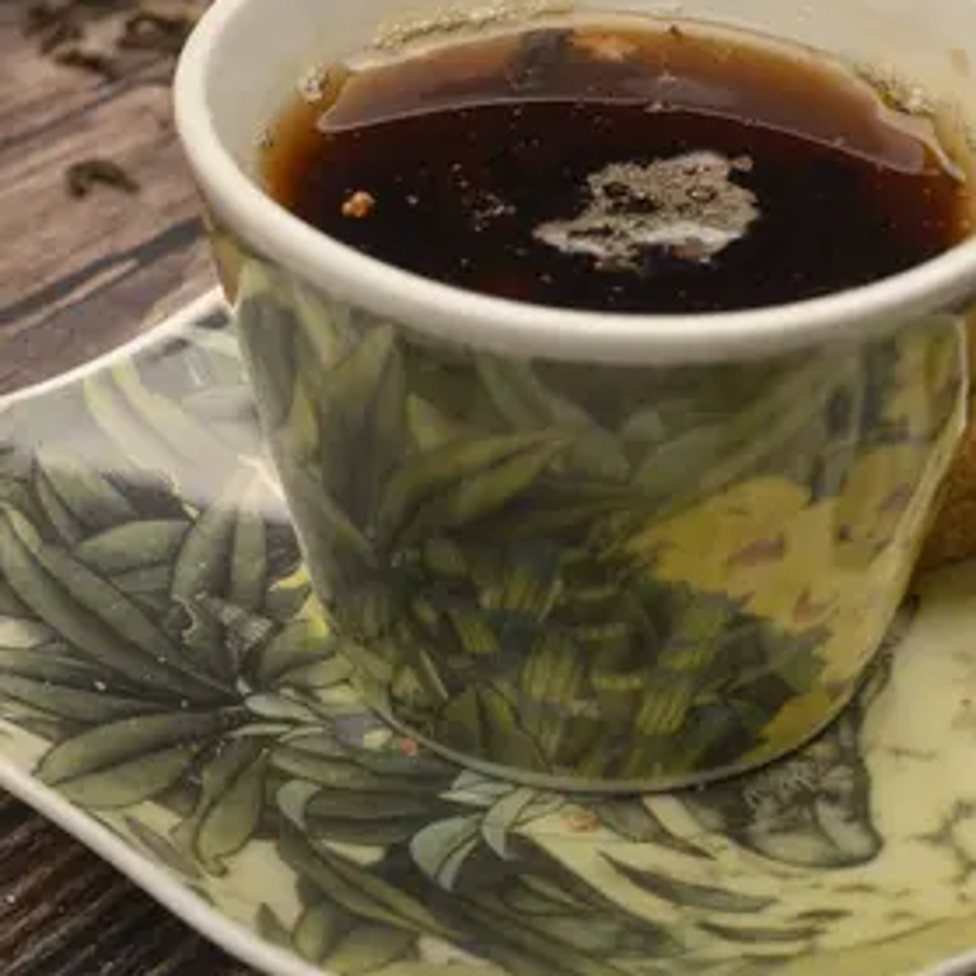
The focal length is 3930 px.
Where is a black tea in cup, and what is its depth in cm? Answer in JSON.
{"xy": [620, 166], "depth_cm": 35.4}
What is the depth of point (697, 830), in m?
0.351
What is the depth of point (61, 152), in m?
0.463
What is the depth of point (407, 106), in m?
0.364
